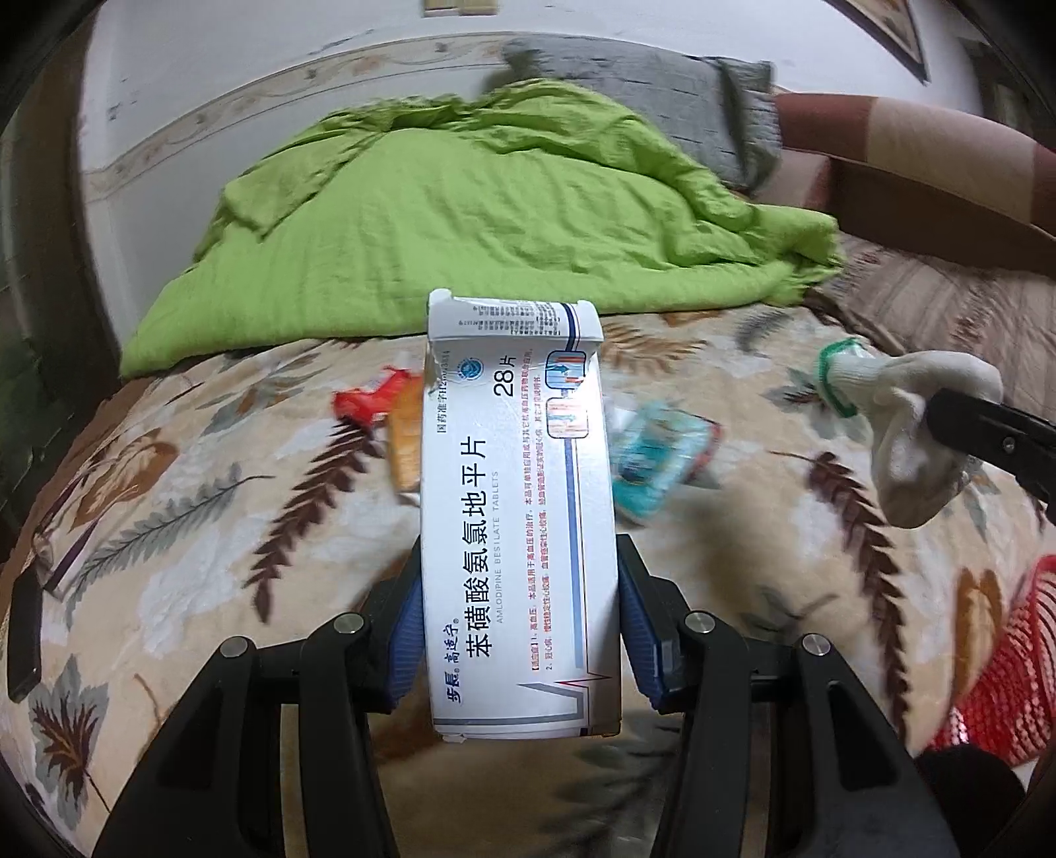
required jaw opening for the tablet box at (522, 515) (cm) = 4.9
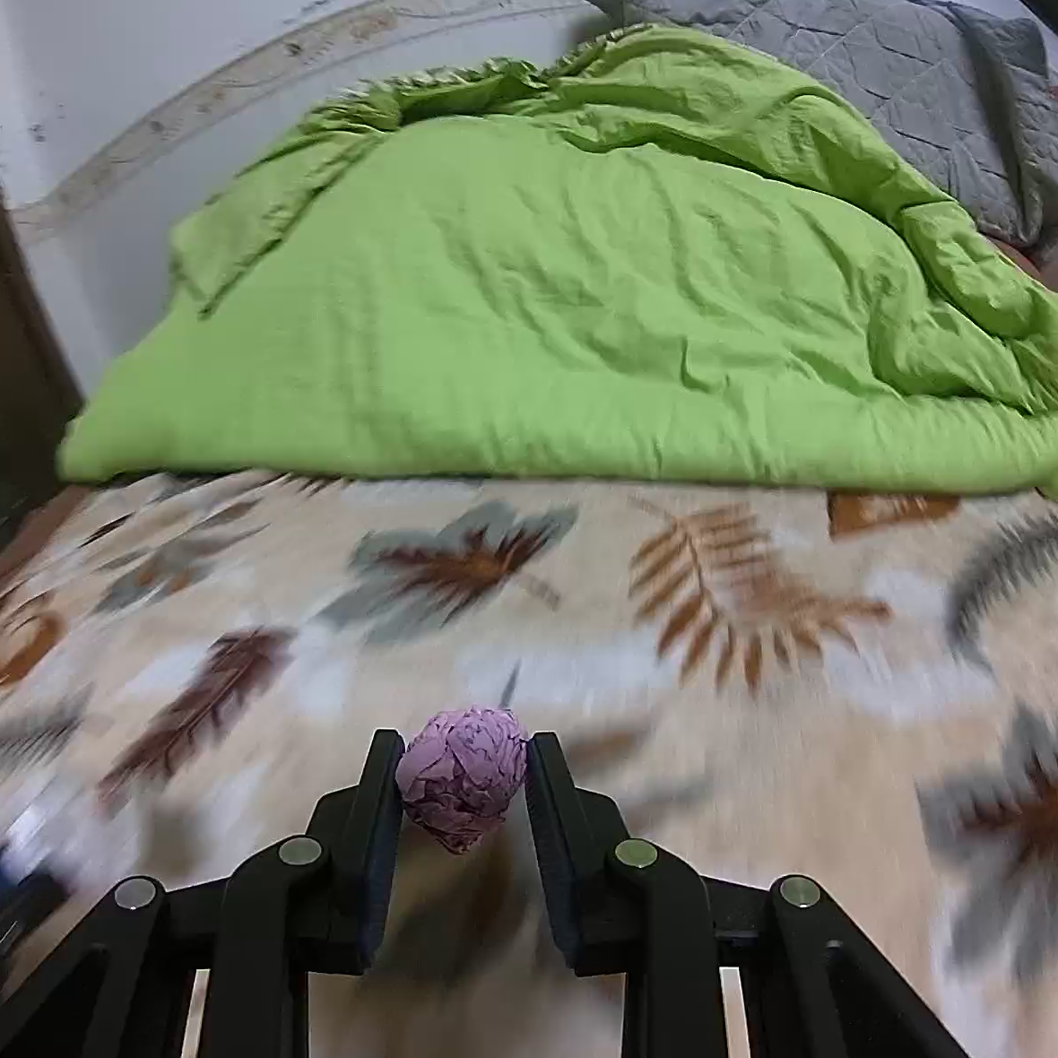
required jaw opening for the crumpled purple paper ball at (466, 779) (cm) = 2.5
